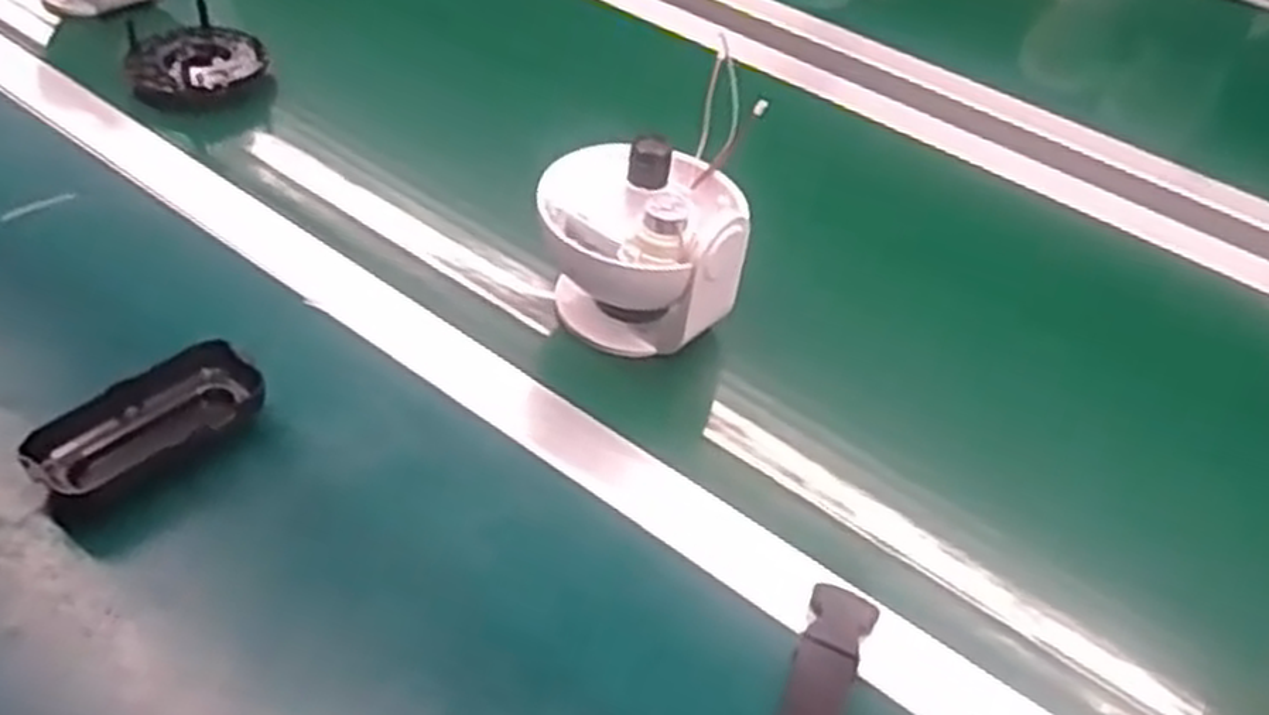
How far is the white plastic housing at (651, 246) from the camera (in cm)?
60.6
